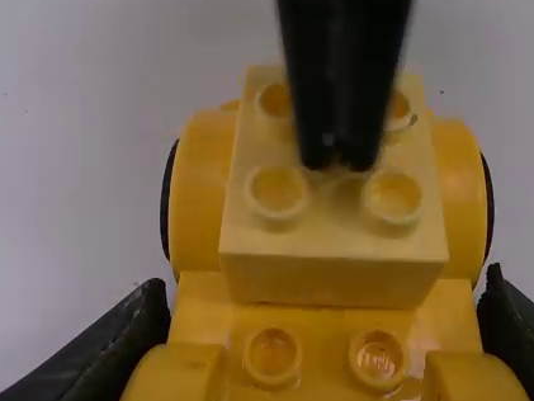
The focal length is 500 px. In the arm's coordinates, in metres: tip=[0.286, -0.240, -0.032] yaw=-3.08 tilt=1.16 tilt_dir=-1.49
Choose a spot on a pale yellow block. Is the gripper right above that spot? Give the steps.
Pale yellow block: pixel (334, 265)
Where the gripper would land: (315, 310)
Offset right in the picture: about 0.004 m
Offset up in the picture: about -0.005 m (measured in the arm's xy plane; from this camera angle, the point appears above the landing spot)
Picture right, in the arm's axes = (cos(yaw), sin(yaw)) = (cos(-3.08), sin(-3.08)) = (-0.998, -0.062)
Picture up, in the arm's axes = (-sin(yaw), cos(yaw)) = (0.062, -0.998)
Move = offset right * picture right + offset up * picture up = 0.004 * (-0.998, -0.062) + (-0.005) * (0.062, -0.998) = (-0.004, 0.005) m
Target = tip + move = (0.286, -0.240) + (-0.004, 0.005) = (0.282, -0.235) m
Distance to move = sqrt((-0.004)^2 + 0.005^2) = 0.006 m
Lined up (within 0.02 m)? 0.006 < 0.02, so yes
